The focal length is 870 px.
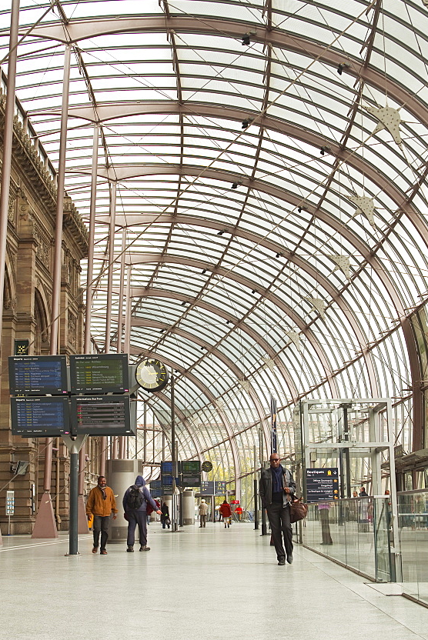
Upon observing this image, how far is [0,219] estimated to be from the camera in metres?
22.8

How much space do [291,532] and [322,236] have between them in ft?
124

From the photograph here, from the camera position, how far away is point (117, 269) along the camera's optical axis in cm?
6954

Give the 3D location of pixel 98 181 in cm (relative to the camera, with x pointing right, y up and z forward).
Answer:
(-679, 815, 5133)

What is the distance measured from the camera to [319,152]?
43367 millimetres

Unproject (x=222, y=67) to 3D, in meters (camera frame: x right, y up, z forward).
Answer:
(0.39, 11.17, 38.39)

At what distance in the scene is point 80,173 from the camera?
48.1 meters

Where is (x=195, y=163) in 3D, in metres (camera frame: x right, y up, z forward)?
(-1.07, 8.92, 49.52)

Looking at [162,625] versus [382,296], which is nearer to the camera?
[162,625]

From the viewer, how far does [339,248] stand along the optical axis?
167ft

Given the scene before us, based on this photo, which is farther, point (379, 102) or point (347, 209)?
point (347, 209)

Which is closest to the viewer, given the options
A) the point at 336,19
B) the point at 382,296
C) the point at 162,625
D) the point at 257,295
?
the point at 162,625

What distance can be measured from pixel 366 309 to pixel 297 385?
19832mm

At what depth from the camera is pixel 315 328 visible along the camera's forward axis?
62655 mm

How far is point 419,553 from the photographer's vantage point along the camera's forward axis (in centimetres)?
899

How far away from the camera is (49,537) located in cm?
2975

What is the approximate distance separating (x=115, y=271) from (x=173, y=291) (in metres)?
6.13

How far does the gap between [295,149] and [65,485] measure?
20864mm

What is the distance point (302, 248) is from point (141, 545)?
35.8m

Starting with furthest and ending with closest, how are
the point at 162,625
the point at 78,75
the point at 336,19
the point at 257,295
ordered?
the point at 257,295, the point at 78,75, the point at 336,19, the point at 162,625

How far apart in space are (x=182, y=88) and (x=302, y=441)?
71.9 ft

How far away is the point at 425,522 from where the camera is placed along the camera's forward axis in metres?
8.51

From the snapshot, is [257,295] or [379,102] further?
[257,295]
